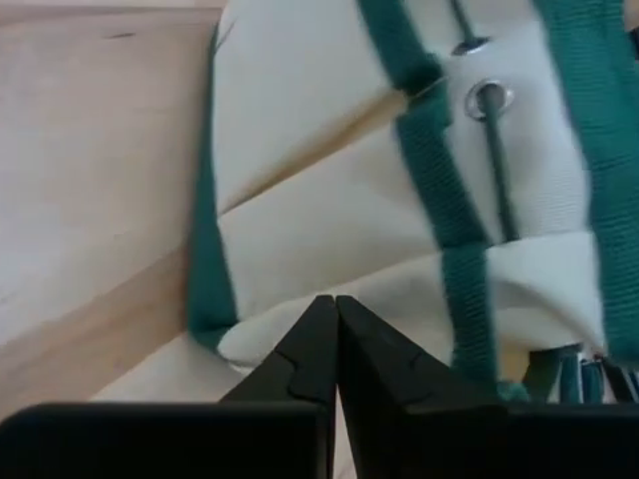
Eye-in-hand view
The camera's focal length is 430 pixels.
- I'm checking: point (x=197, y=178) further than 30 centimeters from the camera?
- no
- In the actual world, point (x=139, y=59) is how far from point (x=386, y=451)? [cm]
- 19 centimeters
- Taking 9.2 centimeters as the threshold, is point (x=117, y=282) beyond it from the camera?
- yes
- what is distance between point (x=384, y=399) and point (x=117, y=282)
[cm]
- 13 centimeters
